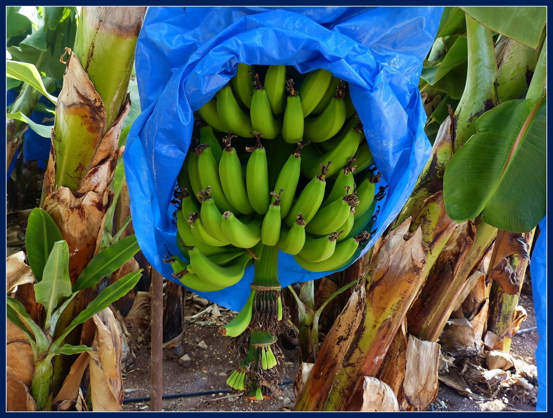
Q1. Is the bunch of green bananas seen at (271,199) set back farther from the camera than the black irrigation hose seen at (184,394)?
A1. nope

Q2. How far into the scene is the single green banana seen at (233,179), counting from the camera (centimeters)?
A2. 104.9

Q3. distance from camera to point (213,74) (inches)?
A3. 37.5

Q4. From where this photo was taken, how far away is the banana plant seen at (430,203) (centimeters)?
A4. 140.4

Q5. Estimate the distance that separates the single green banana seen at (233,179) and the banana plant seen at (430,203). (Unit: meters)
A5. 0.642

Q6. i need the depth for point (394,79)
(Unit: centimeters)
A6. 99.7

